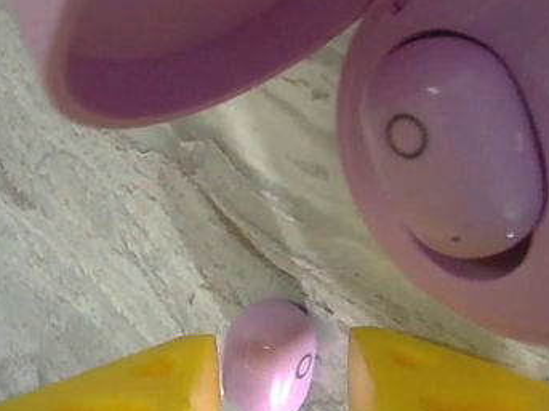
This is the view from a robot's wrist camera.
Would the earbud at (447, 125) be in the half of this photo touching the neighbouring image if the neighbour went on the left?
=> No.
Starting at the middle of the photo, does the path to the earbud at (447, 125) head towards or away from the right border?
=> Towards.
